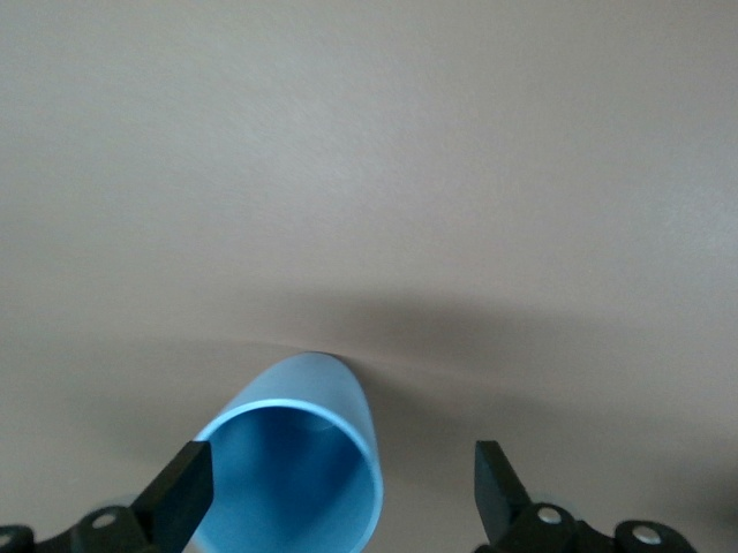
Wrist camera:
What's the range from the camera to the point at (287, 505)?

About 219 mm

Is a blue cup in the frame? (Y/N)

Y

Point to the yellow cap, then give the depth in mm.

This photo doesn't show any yellow cap.

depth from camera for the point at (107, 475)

About 288 mm

